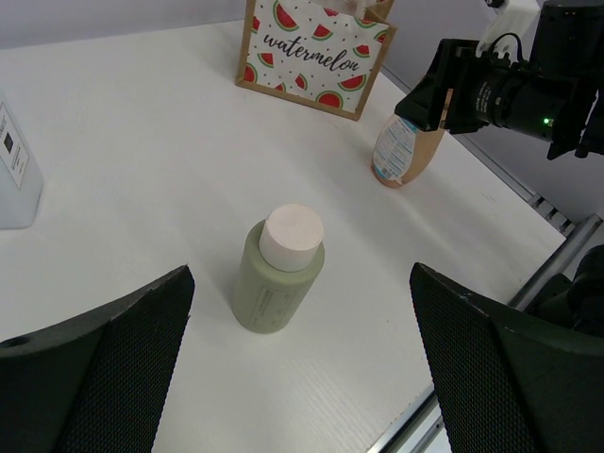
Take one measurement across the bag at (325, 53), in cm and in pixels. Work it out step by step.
Physical size: about 20.6 cm
Opposite edges: (242, 42), (383, 61)
Apparent size = sqrt((383 - 242)^2 + (61 - 42)^2) = 142 px
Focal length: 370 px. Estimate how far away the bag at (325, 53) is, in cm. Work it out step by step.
Depth = focal length * physical size / apparent size = 370 * 20.6 / 142 = 53.7 cm
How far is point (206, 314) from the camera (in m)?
0.368
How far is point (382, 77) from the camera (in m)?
0.692
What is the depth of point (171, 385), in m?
0.327
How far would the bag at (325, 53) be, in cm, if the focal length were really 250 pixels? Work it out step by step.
Depth = focal length * physical size / apparent size = 250 * 20.6 / 142 = 36.3 cm
